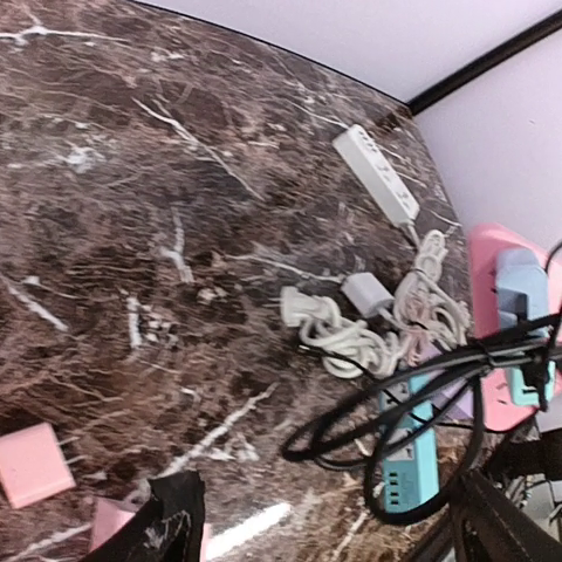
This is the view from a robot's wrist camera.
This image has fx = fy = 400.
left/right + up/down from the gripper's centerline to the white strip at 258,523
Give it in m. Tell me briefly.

Translate 0.055 metres to the left and 0.205 metres down.

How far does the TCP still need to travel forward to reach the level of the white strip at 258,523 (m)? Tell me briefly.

0.116 metres or so.

